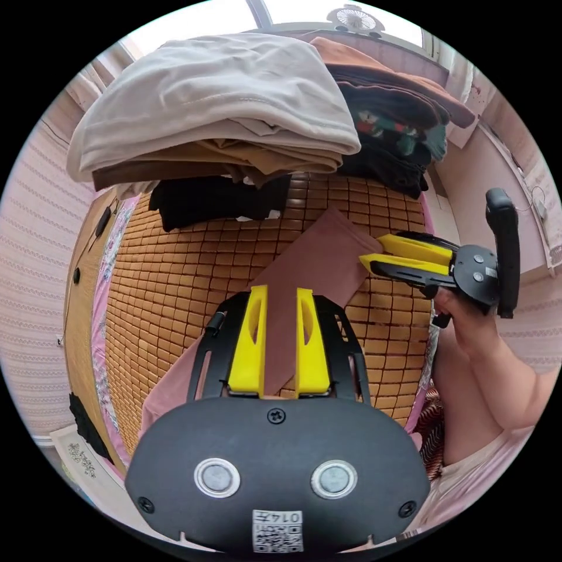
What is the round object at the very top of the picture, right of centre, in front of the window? It looks like a small fan.
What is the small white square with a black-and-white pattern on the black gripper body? A QR code label
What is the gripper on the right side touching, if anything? Its yellow tips are at the edge of a piece of pink fabric.
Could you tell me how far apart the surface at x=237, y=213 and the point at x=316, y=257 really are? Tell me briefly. Straight line: 19.0 cm.
